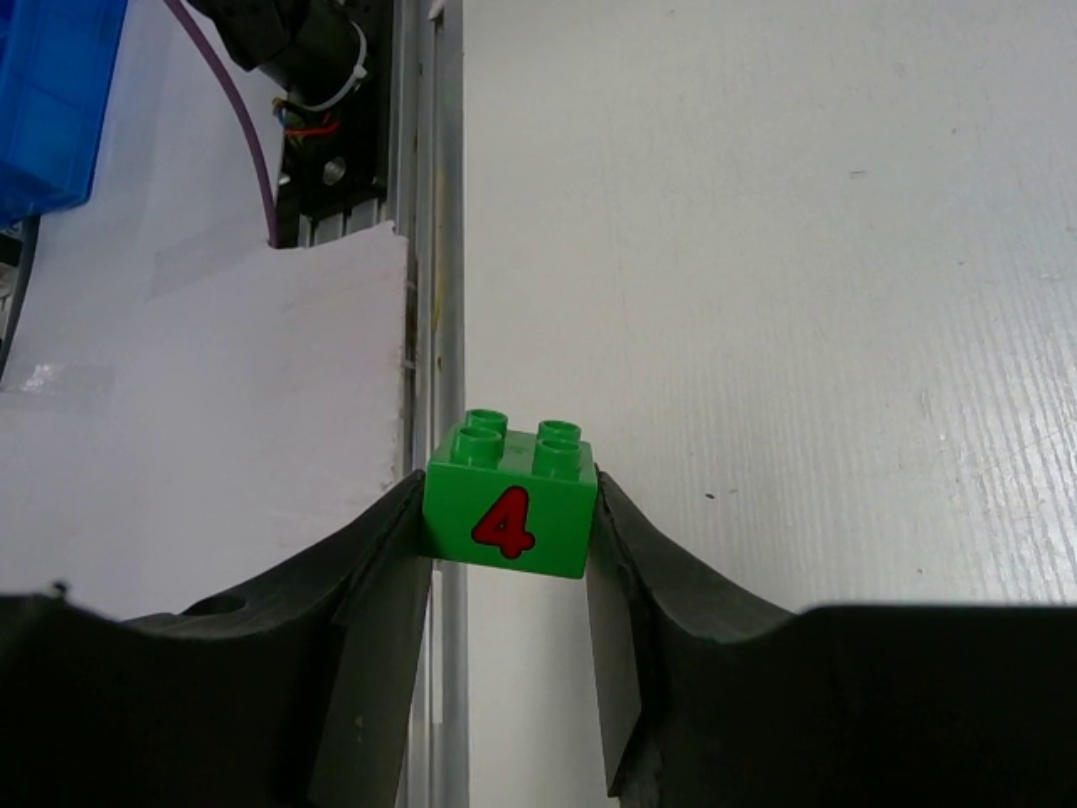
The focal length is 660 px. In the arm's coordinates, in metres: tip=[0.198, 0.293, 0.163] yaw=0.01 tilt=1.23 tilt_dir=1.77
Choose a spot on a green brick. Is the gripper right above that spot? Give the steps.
Green brick: pixel (514, 489)
Going straight down, the gripper lands at: (511, 487)
Gap right in the image ≈ 0.014 m
Gap up in the image ≈ -0.006 m
Image right, in the arm's axes = (cos(yaw), sin(yaw)) = (cos(0.01), sin(0.01)) = (1.000, 0.010)
Image up, in the arm's axes = (-sin(yaw), cos(yaw)) = (-0.010, 1.000)
Move = gap right × image right + gap up × image up = 0.014 × (1.000, 0.010) + (-0.006) × (-0.010, 1.000) = (0.014, -0.006) m
Goal = tip + move = (0.198, 0.293) + (0.014, -0.006) = (0.212, 0.287) m
Distance to move = √(0.014² + (-0.006)²) = 0.015 m
Lined up (within 0.02 m)? 0.015 < 0.02, so yes
